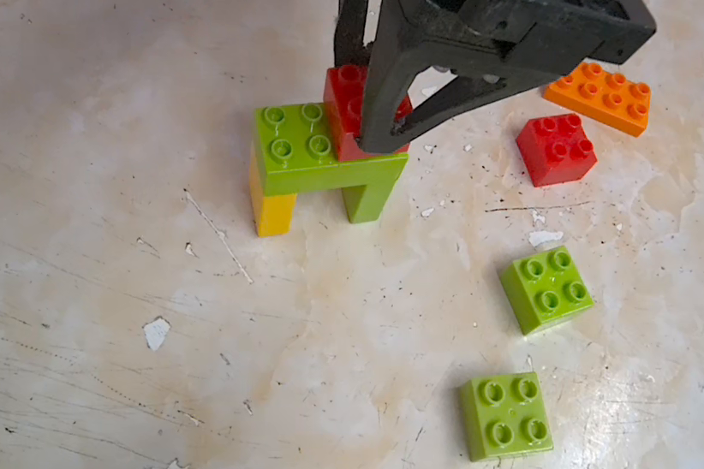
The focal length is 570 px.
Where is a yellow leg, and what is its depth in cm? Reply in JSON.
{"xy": [273, 209], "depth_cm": 26.5}
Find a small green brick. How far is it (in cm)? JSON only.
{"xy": [507, 423], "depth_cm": 24.8}
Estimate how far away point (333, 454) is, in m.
0.249
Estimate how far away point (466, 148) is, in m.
0.332
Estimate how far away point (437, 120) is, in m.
0.218
